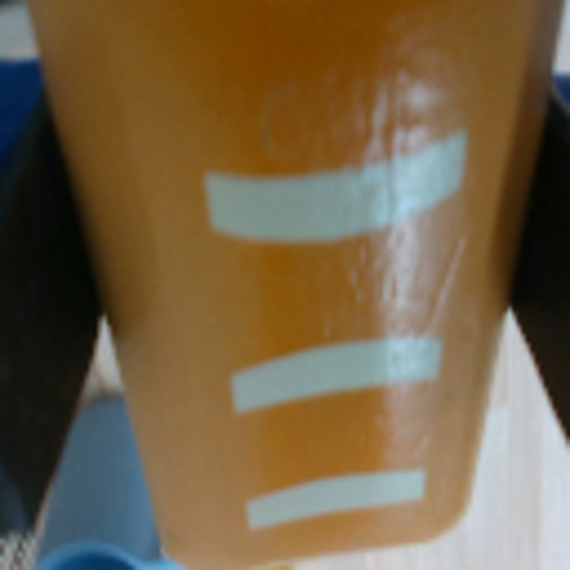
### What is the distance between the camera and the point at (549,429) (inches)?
It's 18.4in away.

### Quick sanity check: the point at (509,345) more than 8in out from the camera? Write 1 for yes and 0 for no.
1

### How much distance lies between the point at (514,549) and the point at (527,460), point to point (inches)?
Best guess: 3.2in.

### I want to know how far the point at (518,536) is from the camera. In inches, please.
Estimated at 20.1in.

